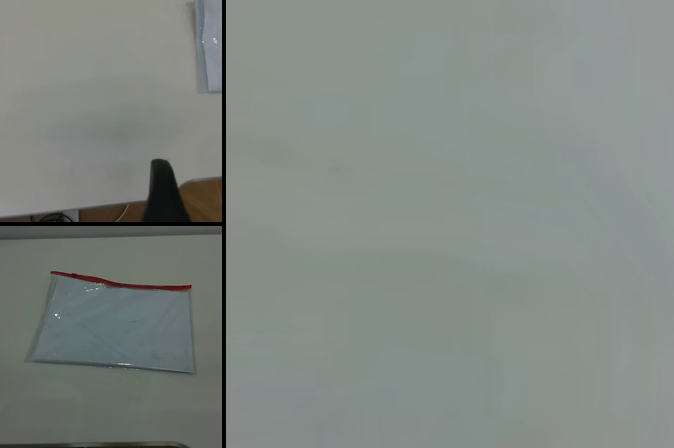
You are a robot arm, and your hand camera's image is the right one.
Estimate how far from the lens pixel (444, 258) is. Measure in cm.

56.0 cm

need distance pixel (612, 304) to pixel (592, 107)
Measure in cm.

11.4 cm

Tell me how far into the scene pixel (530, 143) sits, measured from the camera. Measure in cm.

60.6 cm

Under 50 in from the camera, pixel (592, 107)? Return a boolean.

true

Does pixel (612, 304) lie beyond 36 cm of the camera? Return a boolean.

true

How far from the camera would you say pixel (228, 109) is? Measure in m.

0.584 m

